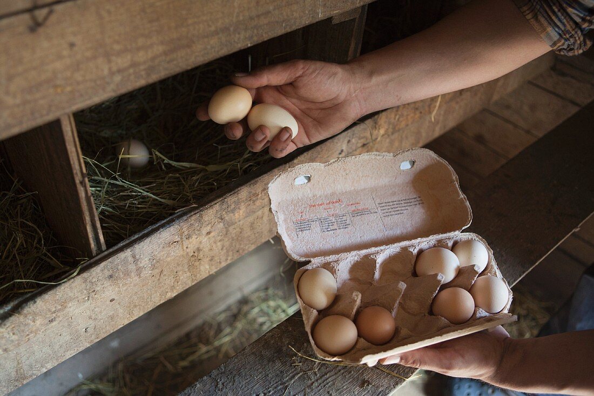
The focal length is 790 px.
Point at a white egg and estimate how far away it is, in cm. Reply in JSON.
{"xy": [271, 119], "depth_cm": 87.0}
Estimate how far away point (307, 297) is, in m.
0.789
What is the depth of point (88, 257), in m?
0.802
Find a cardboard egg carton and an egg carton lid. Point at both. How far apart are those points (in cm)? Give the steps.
Cardboard egg carton: at (380, 241), depth ≈ 85.6 cm
Egg carton lid: at (366, 203), depth ≈ 87.3 cm
Offset across the image ≈ 4.4 cm
Depth offset = 87.3 - 85.6 = 1.7 cm
Straight-line distance = √(offset across the image² + depth offset²) = √(4.4² + 1.7²) = 4.7 cm
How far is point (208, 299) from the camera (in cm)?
122.0
